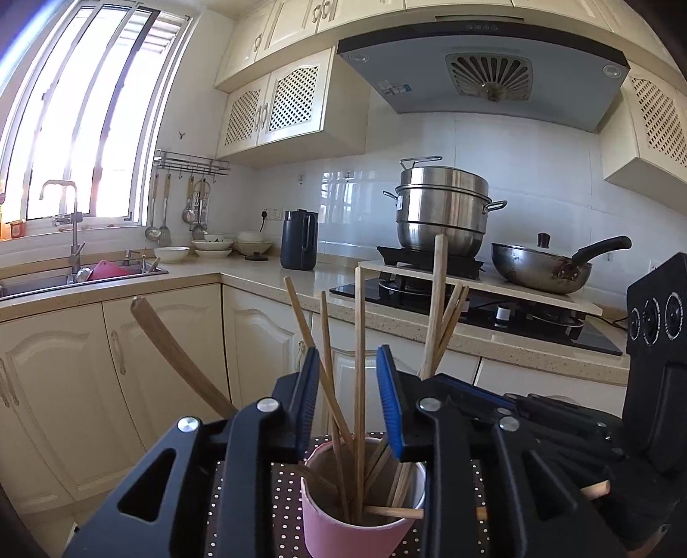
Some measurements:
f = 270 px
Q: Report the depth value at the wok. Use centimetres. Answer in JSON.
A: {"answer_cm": 48.2}
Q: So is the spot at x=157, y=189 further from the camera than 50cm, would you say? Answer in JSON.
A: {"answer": true}
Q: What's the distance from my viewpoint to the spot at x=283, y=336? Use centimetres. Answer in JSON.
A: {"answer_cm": 70.6}
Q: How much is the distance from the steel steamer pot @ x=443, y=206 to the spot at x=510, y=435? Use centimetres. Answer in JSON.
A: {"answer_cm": 65.5}
